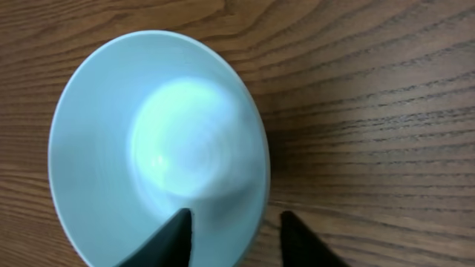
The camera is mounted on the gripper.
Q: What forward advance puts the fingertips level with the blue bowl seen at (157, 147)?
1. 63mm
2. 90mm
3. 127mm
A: 1. 63mm
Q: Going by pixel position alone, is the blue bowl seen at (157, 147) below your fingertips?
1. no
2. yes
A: 1. no
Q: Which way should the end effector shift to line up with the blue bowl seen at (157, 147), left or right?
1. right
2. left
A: 2. left
